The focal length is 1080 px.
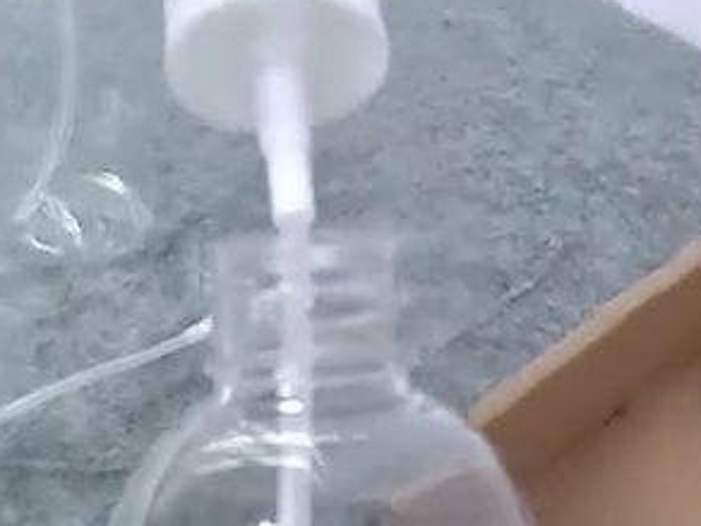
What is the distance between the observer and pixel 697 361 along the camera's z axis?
1.085ft

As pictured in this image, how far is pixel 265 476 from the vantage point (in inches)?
4.21

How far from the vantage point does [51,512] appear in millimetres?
261

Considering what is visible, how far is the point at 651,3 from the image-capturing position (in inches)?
19.50

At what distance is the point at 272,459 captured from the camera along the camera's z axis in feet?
0.352

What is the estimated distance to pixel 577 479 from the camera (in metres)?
0.296

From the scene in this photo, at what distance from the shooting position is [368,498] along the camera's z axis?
0.107 m

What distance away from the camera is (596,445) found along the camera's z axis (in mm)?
305
